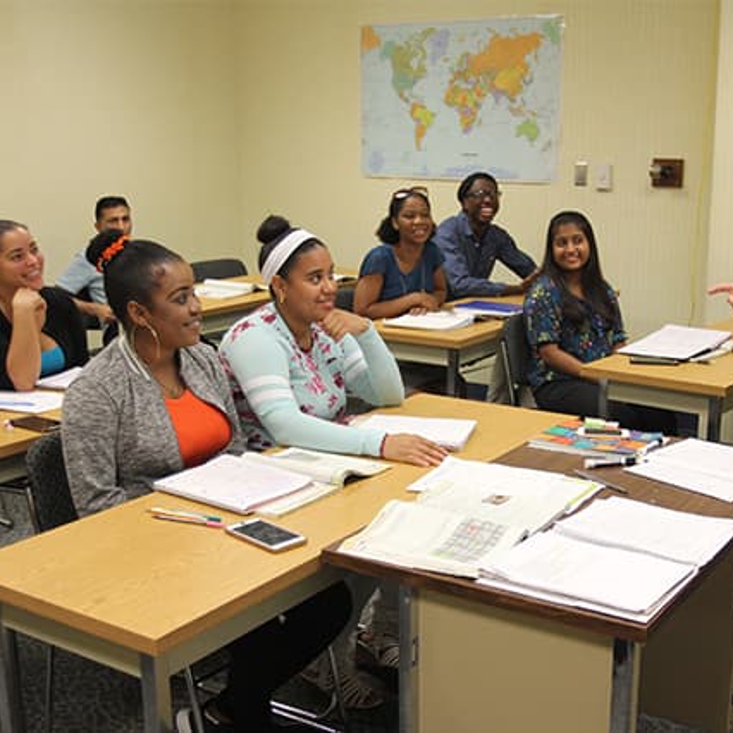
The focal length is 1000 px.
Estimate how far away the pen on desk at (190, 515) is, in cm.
193.4
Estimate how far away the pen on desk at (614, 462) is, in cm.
224.8
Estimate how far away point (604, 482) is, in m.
2.141
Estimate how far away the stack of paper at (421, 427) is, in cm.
252.7
